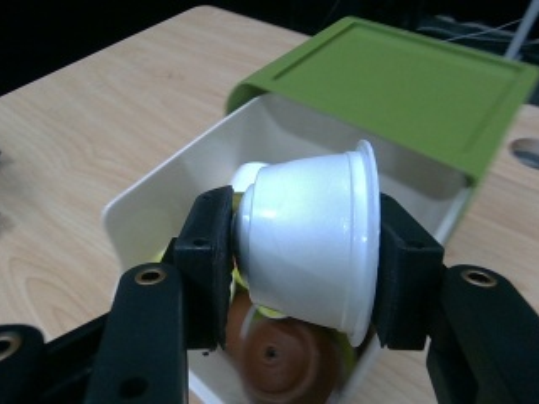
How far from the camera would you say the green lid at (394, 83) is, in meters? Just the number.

0.221

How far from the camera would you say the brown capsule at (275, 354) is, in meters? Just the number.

0.157

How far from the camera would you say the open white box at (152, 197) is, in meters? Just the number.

0.199

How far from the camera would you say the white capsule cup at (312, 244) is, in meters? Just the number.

0.081

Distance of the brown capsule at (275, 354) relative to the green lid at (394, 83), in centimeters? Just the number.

16.9

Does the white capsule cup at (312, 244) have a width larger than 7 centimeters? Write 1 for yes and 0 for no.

0

